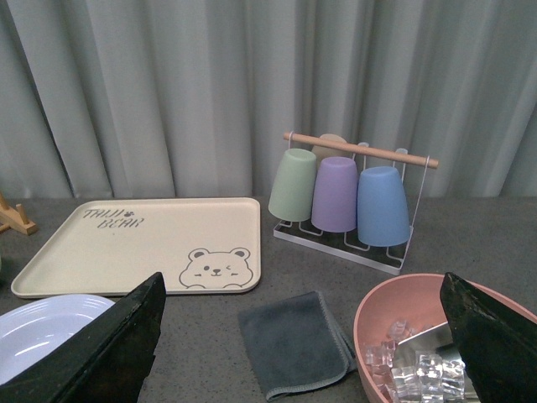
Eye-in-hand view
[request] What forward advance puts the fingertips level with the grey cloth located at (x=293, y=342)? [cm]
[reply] Looks like 20.1 centimeters.
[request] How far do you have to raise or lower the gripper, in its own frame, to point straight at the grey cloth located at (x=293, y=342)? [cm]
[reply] It's 29.0 centimeters down in the gripper's frame.
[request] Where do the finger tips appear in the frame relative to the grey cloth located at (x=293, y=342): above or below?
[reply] The finger tips appear above the grey cloth located at (x=293, y=342) in the frame.
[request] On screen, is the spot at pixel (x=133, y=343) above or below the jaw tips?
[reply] The spot at pixel (x=133, y=343) appears below the jaw tips in the image.
